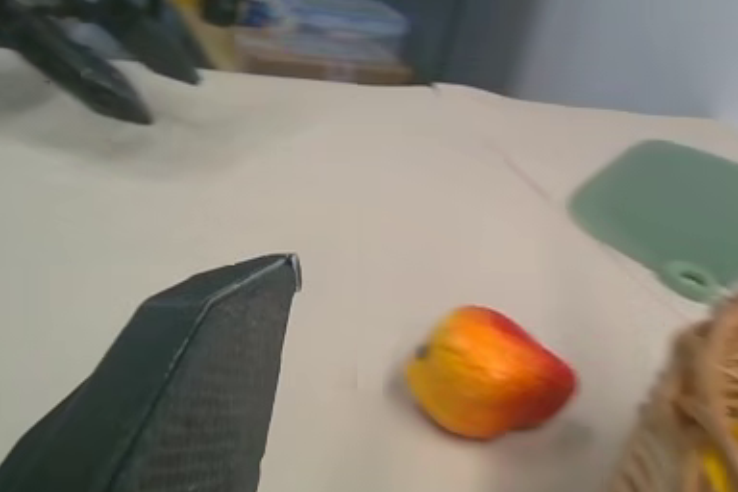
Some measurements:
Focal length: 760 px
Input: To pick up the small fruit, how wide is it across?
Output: Approx. 6.0 cm
